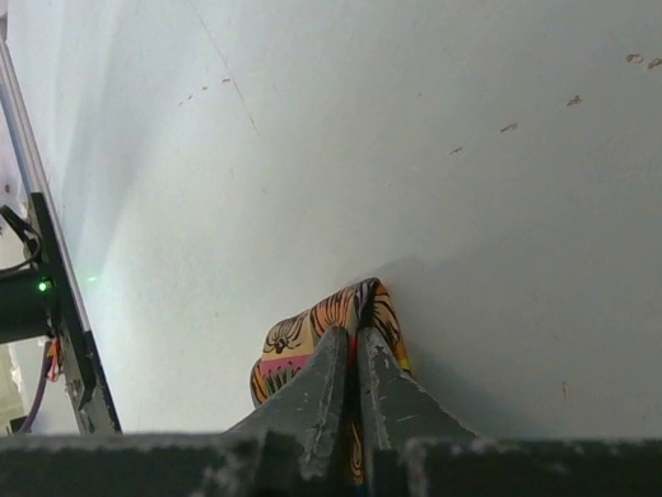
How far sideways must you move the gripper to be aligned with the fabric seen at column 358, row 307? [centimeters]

right 0.2 cm

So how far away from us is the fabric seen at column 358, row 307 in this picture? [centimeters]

14.6 cm

